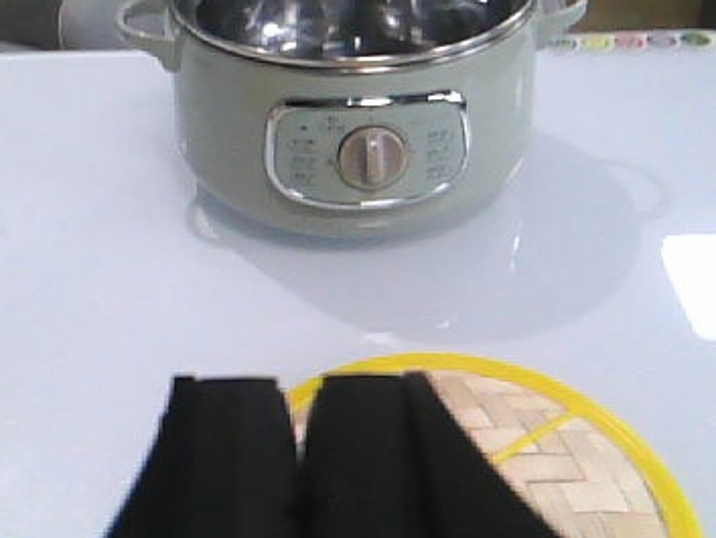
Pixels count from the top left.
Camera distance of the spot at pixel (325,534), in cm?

Around 9.1cm.

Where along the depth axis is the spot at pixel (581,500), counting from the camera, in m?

0.465m or so.

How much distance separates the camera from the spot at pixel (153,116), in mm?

Its depth is about 777mm.

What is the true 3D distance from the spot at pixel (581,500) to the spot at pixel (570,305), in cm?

roughly 16.7cm

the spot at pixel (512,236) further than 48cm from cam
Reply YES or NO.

YES

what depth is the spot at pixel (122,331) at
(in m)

Around 0.589m.

